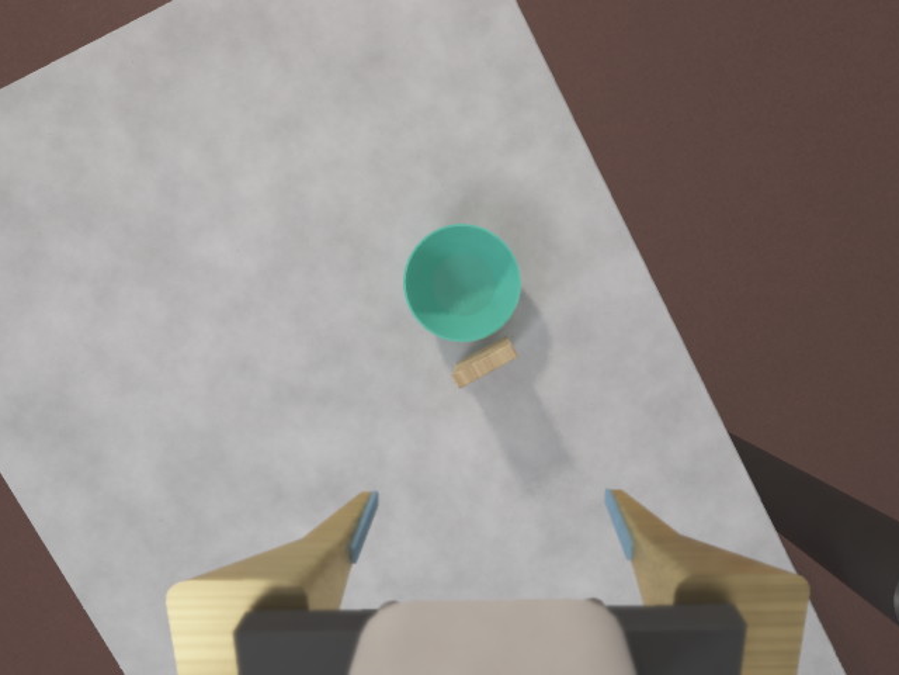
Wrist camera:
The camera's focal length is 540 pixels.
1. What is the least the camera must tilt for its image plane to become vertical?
85 deg
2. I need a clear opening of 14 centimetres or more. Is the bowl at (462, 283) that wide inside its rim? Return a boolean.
false
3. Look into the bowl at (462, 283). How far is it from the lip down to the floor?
4 centimetres
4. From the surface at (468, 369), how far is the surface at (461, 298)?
10 centimetres
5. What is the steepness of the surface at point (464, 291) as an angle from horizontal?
0 deg
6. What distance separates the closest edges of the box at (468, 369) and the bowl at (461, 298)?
1 centimetre
